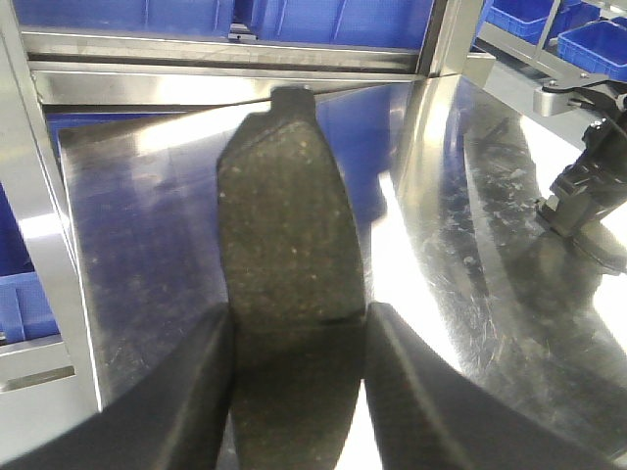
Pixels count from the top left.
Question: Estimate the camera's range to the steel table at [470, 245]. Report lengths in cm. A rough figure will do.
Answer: Around 47 cm.

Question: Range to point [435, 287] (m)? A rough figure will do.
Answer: Depth: 0.42 m.

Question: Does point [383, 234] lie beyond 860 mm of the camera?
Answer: no

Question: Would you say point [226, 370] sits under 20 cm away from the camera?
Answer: yes

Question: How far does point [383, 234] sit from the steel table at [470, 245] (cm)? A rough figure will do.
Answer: They're about 8 cm apart.

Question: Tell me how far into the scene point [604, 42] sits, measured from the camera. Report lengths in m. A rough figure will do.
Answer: About 2.50 m from the camera.

